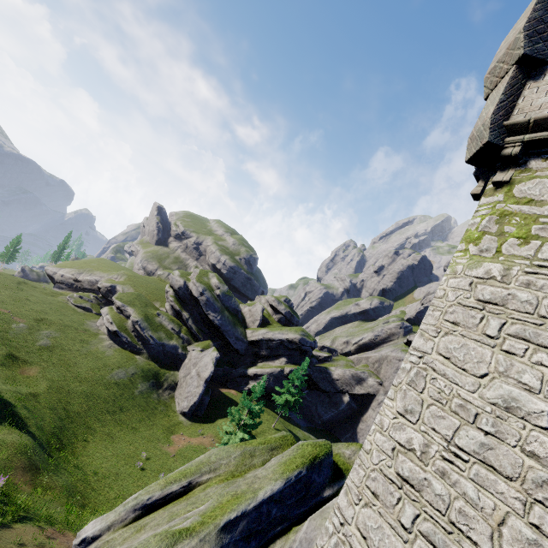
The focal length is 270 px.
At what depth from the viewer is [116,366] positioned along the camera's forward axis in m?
35.8

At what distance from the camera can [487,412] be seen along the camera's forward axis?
4570mm

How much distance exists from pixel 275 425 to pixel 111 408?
68.3ft

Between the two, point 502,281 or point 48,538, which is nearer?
point 502,281

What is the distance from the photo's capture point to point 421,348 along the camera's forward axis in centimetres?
577

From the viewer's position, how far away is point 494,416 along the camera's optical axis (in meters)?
4.49

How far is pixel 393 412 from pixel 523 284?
342cm

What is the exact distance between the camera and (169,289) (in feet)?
163

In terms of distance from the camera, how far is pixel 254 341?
46.7 meters

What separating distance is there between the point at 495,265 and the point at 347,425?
164 feet

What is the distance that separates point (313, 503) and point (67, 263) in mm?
67689

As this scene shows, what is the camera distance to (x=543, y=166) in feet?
18.3

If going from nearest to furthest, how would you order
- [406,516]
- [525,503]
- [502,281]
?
1. [525,503]
2. [406,516]
3. [502,281]

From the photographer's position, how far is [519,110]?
607 cm

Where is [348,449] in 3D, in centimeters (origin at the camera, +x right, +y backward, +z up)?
(279, -1032, -663)

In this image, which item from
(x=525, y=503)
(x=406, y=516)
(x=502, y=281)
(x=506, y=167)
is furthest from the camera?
(x=506, y=167)

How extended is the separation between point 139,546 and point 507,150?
1249 centimetres

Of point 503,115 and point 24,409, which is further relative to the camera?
point 24,409

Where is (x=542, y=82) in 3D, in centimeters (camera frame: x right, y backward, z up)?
(585, -597, 417)

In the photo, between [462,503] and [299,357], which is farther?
[299,357]

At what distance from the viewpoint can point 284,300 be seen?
57.7 m

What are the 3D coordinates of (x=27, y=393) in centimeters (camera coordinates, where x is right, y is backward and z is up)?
(-2301, -2561, -1116)

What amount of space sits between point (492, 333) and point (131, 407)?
3770 centimetres
